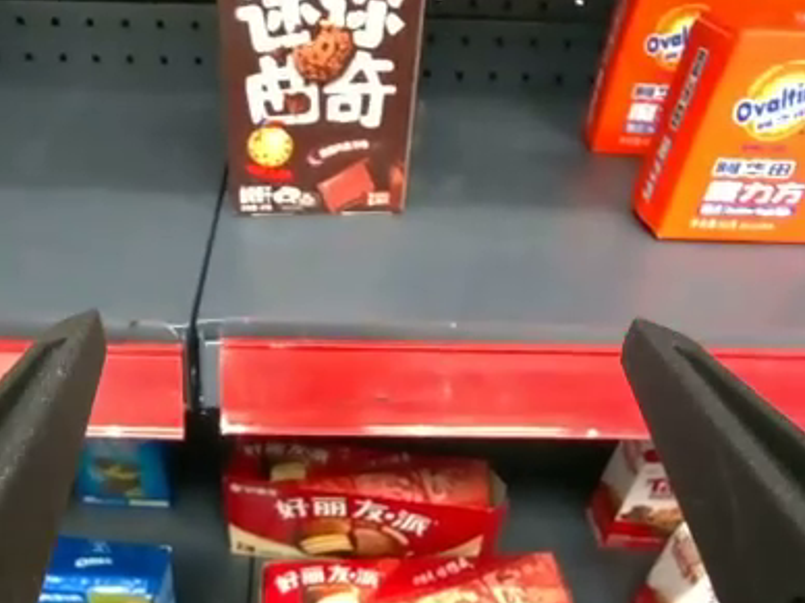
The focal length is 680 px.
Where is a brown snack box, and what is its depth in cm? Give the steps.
Location: (322, 92)
Edge pixels: (229, 99), (413, 99)
Apparent size = 413 - 229 = 184 px
Physical size ≈ 7.9 cm
Depth = focal length · physical size / apparent size = 680 · 7.9 / 184 = 29.2 cm
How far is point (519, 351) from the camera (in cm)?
25.9
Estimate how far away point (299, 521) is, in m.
0.578
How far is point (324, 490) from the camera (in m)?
0.554
